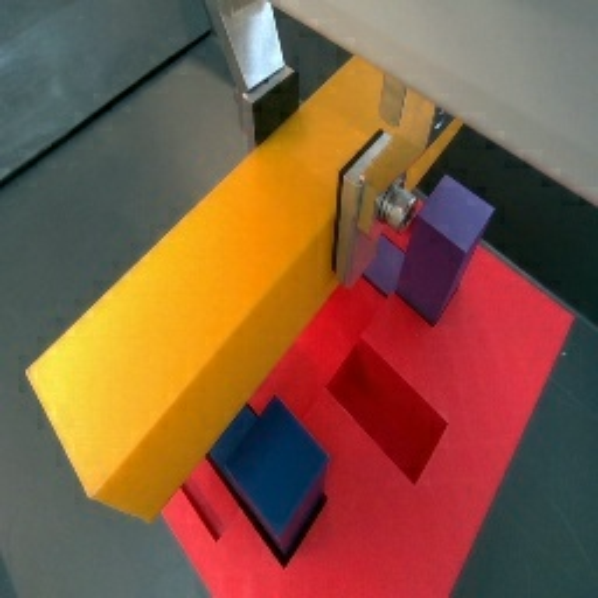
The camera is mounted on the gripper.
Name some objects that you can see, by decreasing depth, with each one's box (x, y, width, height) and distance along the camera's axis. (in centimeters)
- purple block: [364, 236, 40, 61], 25.8 cm
- red board with slots: [164, 248, 408, 350], 22.6 cm
- blue block: [210, 406, 47, 64], 21.6 cm
- purple block: [397, 178, 96, 147], 19.1 cm
- blue block: [222, 397, 107, 157], 14.4 cm

